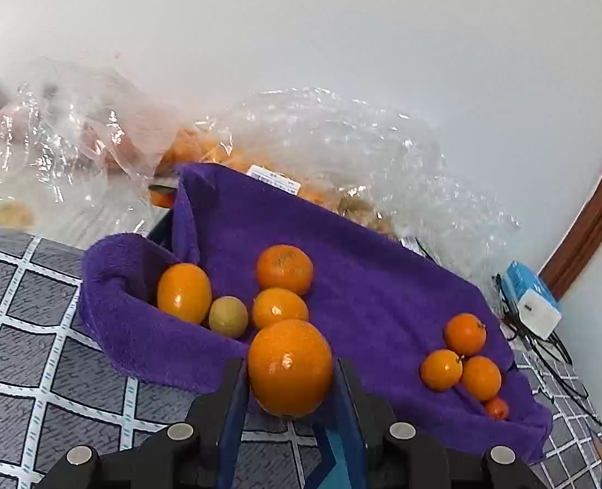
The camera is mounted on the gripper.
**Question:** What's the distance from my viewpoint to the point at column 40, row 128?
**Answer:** Roughly 8.1 inches from the viewpoint.

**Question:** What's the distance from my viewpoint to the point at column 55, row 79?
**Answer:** Roughly 9.1 inches from the viewpoint.

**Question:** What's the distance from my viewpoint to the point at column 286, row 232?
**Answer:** Roughly 12.6 inches from the viewpoint.

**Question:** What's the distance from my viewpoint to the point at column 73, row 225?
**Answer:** Roughly 8.1 inches from the viewpoint.

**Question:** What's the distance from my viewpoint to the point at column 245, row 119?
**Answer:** Roughly 13.9 inches from the viewpoint.

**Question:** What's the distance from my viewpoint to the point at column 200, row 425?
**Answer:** Roughly 2.9 inches from the viewpoint.

